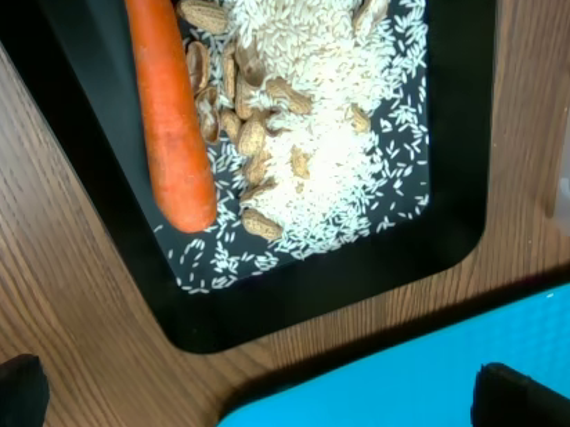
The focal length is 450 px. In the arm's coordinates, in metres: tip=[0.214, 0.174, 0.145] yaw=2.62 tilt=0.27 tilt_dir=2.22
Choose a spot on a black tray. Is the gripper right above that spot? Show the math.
Black tray: pixel (274, 310)
Going straight down, the gripper lands at: (190, 149)
Offset right in the image ≈ 0.041 m
Offset up in the image ≈ -0.107 m
Image right, in the arm's axes = (cos(yaw), sin(yaw)) = (cos(2.62), sin(2.62)) = (-0.867, 0.498)
Image up, in the arm's axes = (-sin(yaw), cos(yaw)) = (-0.498, -0.867)
Move = offset right × image right + offset up × image up = 0.041 × (-0.867, 0.498) + (-0.107) × (-0.498, -0.867) = (0.018, 0.113) m
Target = tip + move = (0.214, 0.174) + (0.018, 0.113) = (0.232, 0.287) m
Length of the move = √(0.018² + 0.113²) = 0.114 m
Lined up (within 0.02 m)? 0.114 ≥ 0.02, so no
